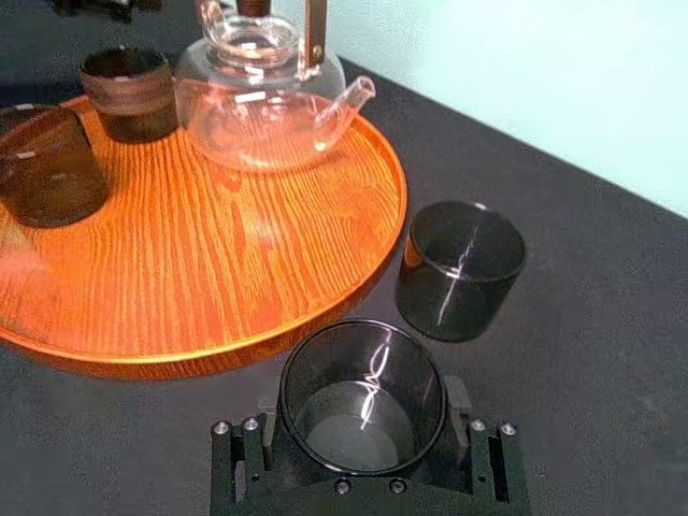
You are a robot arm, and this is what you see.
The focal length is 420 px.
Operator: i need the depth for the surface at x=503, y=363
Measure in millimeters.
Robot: About 249 mm
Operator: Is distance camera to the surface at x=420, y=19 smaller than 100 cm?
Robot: Yes
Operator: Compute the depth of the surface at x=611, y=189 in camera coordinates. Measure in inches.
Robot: About 14.7 in
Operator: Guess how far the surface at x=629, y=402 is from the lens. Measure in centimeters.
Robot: About 23.6 cm
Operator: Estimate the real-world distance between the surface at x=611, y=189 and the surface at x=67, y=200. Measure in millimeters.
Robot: About 437 mm
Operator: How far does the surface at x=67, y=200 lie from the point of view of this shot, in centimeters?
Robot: About 28.9 cm
